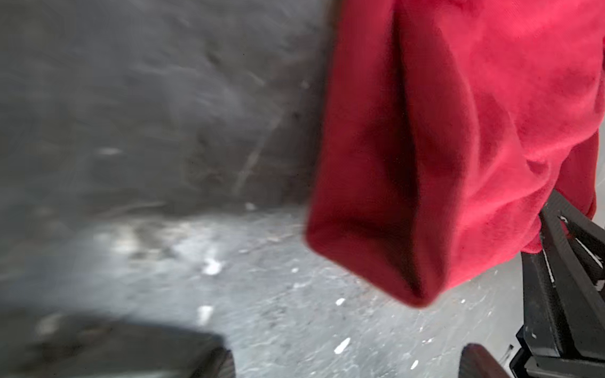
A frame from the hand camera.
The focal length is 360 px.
Less than 15 cm between the lens and the surface at (461, 375)? Yes
Work out how far the surface at (331, 170) is from the surface at (242, 104). Report lengths in cm. Answer in a sentence. I get 3 cm.
Where along the depth axis is the surface at (242, 104), counting from the camera? Report lengths in cm. Tell me briefly. Close to 7 cm.
Depth to the surface at (372, 114), please. Report lengths in cm. Answer in a sentence. That's 8 cm.
Of the surface at (450, 64) and the surface at (529, 115), which has the smaller depth? Tell me briefly. The surface at (450, 64), I think.
What's the distance to the surface at (88, 192) from the camera position? Report lengths in cm. Tell me briefly. 6 cm, roughly.
How far does the camera sit from the surface at (331, 170)? Report lengths in cm. Answer in a sentence. I'd say 9 cm.
Judging from the image, how far is the surface at (450, 64) from the surface at (88, 192)? Report lengths in cm. Tell me briefly. Looks like 7 cm.
